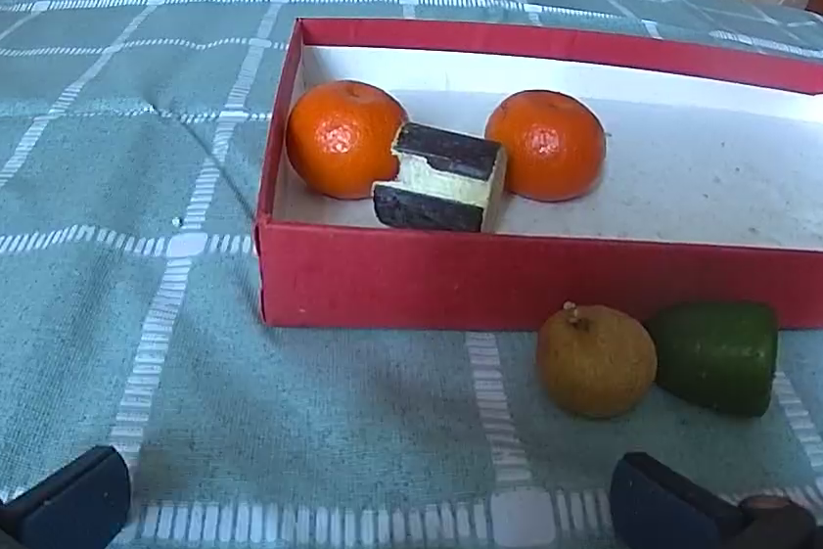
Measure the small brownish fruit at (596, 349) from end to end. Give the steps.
True span ≈ 2.7 cm
Edges: (590, 416), (601, 306)
Span in pixels = √((601 − 590)² + (416 − 306)²) = 111 px
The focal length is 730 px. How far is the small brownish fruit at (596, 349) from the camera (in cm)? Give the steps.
Distance = focal length × true span / span in pixels = 730 × 2.7 / 111 = 17.8 cm
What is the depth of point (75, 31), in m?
0.425
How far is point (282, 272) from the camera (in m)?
0.189
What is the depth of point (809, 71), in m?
0.347
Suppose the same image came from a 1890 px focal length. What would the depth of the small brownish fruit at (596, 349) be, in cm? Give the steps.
Distance = focal length × true span / span in pixels = 1890 × 2.7 / 111 = 46.0 cm
